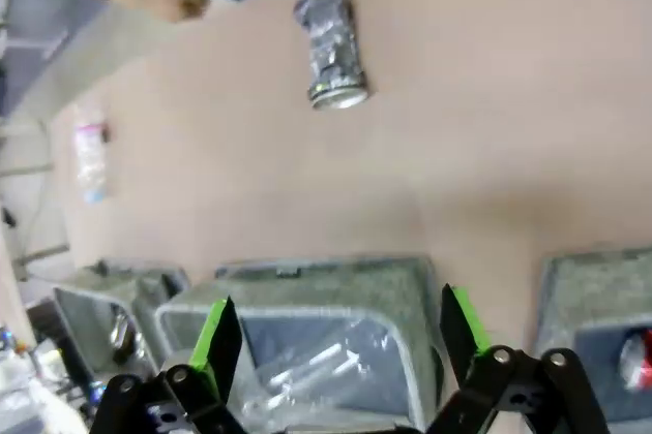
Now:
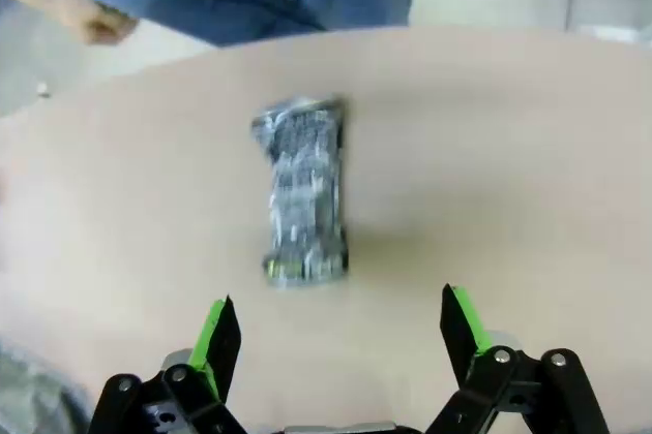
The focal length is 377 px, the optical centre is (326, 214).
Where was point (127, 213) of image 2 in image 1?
[220, 106]
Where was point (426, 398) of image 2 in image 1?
[446, 199]
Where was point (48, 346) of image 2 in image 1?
[153, 245]
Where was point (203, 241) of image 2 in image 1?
[274, 108]
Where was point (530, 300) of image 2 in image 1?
[508, 102]
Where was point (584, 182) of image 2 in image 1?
[527, 11]
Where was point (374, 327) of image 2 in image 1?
[396, 141]
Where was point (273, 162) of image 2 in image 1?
[308, 31]
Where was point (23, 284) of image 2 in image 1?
[133, 197]
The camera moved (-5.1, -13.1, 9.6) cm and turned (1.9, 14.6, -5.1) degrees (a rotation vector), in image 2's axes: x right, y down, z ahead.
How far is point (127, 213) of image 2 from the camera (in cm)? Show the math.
Same point in image 1: (220, 106)
Lens distortion: too large to triangulate
Estimated depth: about 29.0 cm
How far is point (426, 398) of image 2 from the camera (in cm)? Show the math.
Same point in image 1: (446, 199)
Lens distortion: too large to triangulate
Estimated depth: about 24.6 cm
